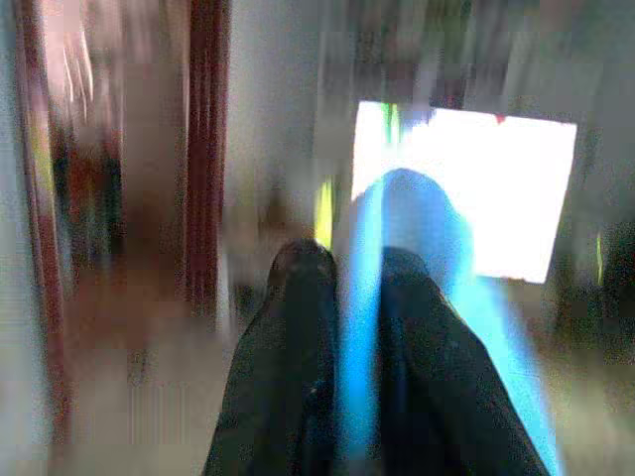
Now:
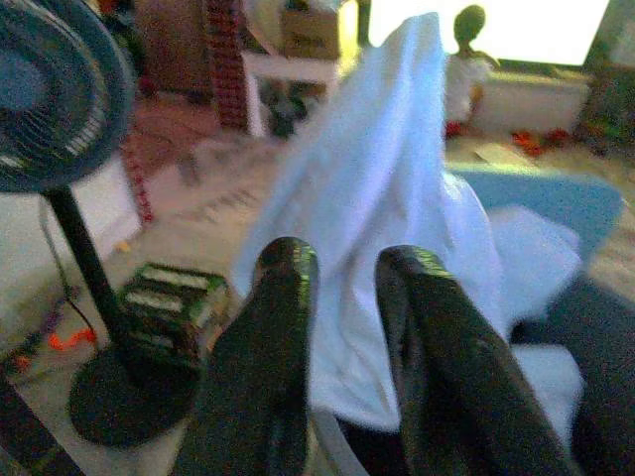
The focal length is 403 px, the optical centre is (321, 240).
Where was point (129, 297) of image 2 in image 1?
out of view
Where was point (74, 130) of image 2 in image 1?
out of view
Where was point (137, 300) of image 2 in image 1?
out of view
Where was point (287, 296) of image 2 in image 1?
on the gripper
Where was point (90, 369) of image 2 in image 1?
out of view
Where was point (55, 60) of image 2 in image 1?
out of view
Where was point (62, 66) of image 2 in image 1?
out of view
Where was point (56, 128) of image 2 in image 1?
out of view
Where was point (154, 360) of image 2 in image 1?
out of view
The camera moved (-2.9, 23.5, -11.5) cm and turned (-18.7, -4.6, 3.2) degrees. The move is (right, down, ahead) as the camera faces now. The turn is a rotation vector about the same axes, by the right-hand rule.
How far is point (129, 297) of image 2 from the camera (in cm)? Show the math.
Same point in image 1: out of view, so can't triangulate
Depth by eye ≈ 97.9 cm
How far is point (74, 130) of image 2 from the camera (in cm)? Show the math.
Same point in image 1: out of view, so can't triangulate
Depth by eye ≈ 56.1 cm
